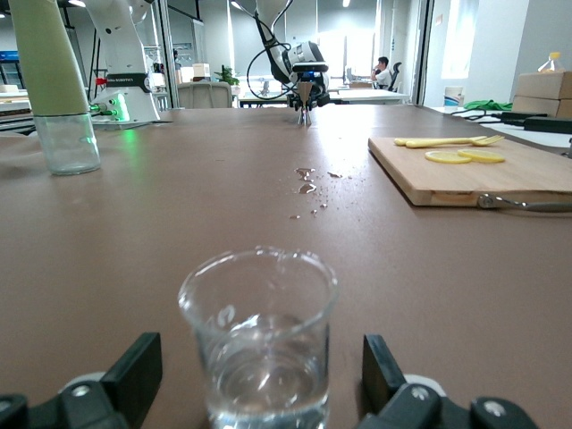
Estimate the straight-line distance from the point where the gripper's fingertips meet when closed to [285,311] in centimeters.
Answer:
3.1

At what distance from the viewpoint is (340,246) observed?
0.872 feet

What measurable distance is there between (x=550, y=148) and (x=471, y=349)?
61.2cm

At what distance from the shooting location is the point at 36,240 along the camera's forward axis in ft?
0.94

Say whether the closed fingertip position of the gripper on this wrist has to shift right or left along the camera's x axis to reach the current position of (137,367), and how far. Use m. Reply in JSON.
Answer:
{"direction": "left", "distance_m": 0.044}

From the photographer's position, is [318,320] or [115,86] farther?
[115,86]

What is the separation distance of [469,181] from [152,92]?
99.9cm

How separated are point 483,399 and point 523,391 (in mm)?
56

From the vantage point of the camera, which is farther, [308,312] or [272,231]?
[272,231]

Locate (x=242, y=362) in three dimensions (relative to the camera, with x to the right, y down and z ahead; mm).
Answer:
(-21, 66, 155)

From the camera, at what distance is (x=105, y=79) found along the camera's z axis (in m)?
1.01

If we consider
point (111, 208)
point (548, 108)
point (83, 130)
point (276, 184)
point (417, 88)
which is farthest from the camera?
point (417, 88)

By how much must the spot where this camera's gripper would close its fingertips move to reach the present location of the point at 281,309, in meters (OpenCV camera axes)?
(0.007, -0.007, 0.029)

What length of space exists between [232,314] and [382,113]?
1225 mm

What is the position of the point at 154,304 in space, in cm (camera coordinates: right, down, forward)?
(-7.8, 5.1, 20.1)

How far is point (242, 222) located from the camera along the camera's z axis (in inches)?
12.49

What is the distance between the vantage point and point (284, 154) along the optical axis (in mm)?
604

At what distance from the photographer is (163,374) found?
15.1 centimetres

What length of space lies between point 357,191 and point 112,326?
287 millimetres

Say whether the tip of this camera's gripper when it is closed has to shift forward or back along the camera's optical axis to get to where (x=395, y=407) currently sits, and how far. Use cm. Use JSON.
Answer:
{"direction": "back", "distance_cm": 6.6}

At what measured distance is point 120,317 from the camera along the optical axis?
0.622ft

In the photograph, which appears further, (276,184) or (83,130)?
(83,130)

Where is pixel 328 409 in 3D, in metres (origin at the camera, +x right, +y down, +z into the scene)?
(0.016, 0.075, 0.133)

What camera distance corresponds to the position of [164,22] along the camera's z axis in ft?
5.13

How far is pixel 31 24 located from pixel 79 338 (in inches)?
17.57

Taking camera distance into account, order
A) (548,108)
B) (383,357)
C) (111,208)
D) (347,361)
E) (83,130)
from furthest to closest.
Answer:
1. (548,108)
2. (83,130)
3. (111,208)
4. (347,361)
5. (383,357)

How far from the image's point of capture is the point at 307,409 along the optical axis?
13.3 cm
